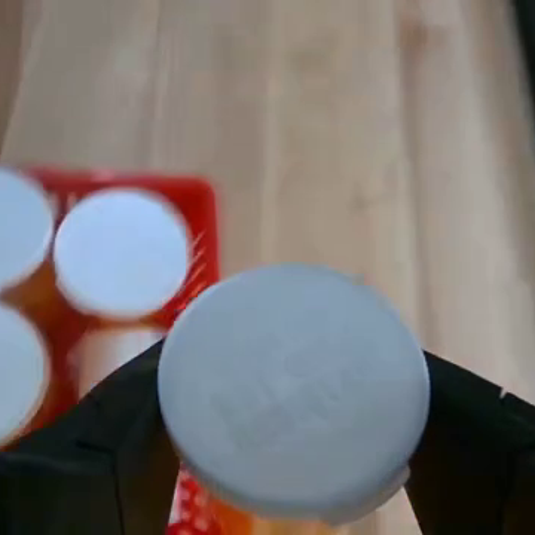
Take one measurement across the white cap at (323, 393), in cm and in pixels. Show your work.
Physical span ≈ 4.5 cm
Opposite edges: (158, 378), (427, 404)
Span in pixels = sqrt((427 - 158)^2 + (404 - 378)^2) = 270 px
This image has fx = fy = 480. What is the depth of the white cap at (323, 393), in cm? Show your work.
Distance = focal length * physical span / span in pixels = 480 * 4.5 / 270 = 8.0 cm
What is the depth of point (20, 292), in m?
0.153
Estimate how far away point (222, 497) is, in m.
0.076
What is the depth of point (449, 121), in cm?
30.8
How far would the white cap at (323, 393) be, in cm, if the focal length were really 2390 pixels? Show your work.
Distance = focal length * physical span / span in pixels = 2390 * 4.5 / 270 = 39.8 cm
